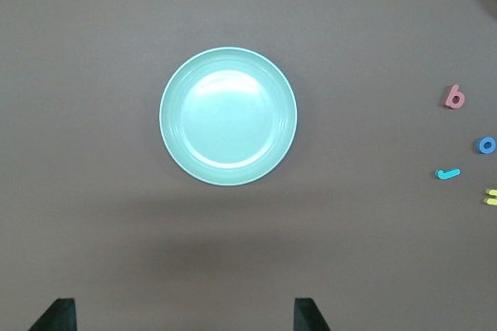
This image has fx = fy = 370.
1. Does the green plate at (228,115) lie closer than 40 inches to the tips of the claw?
Yes.
